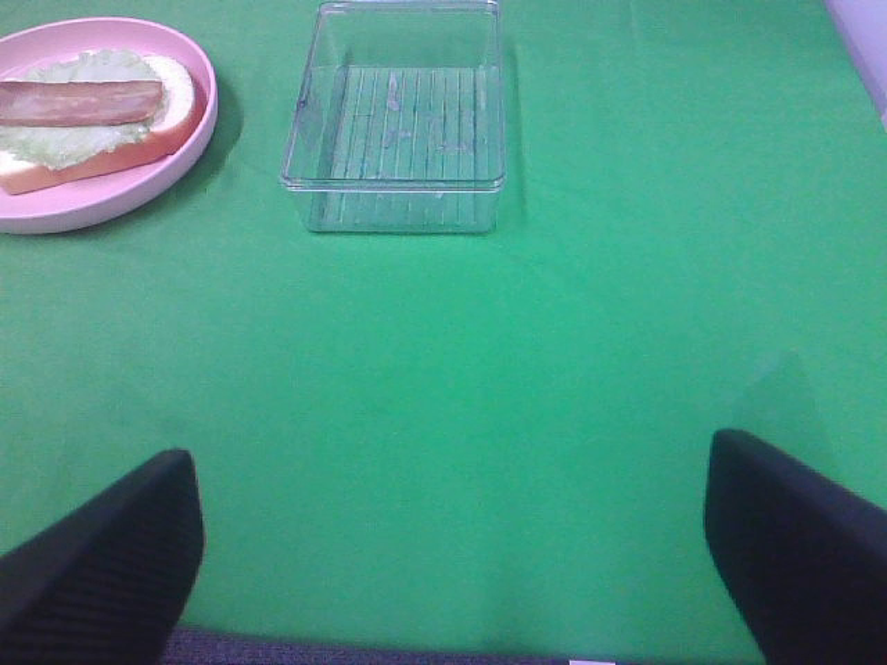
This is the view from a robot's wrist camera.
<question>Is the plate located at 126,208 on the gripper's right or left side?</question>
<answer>left</answer>
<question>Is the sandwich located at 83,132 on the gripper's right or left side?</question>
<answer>left</answer>
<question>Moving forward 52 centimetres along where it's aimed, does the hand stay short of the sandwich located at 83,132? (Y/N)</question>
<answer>N</answer>
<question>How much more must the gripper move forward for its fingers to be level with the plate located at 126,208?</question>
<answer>339 millimetres</answer>
